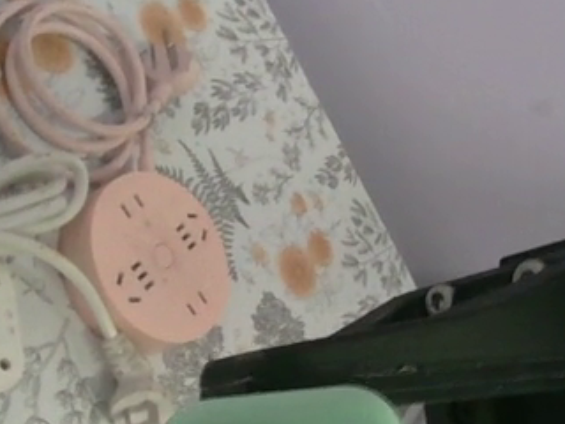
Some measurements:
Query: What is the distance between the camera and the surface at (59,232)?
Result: approximately 410 mm
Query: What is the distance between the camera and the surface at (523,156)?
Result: approximately 674 mm
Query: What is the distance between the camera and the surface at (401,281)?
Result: approximately 685 mm
